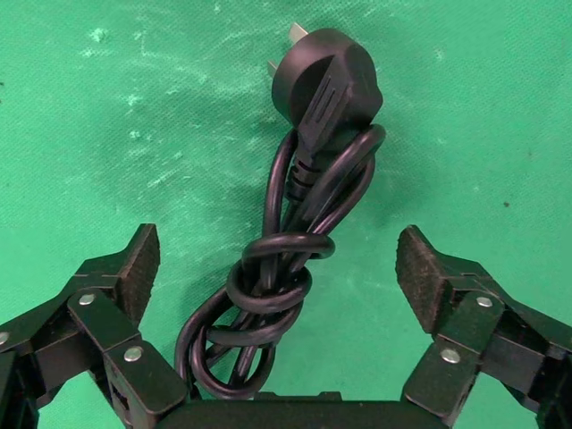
(1) Along the optical axis, what's the offset from point (273, 31) to point (323, 311)? Roughly is fine.
Solution: 38 millimetres
(2) I'd like to know the distance between point (323, 311) and point (194, 127). Roughly is fine.
Solution: 99 millimetres
(3) How far is point (273, 146) from where the picture was taken? Roughly is fine.
Solution: 155 millimetres
(4) Depth to point (347, 273), please. Roughly is fine.
Solution: 175 millimetres
(5) Quick sanity check: point (229, 19) more than 300 millimetres out from the camera?
Solution: No
(6) distance from point (229, 19) to point (273, 31)? Roughly is fine.
Solution: 16 millimetres
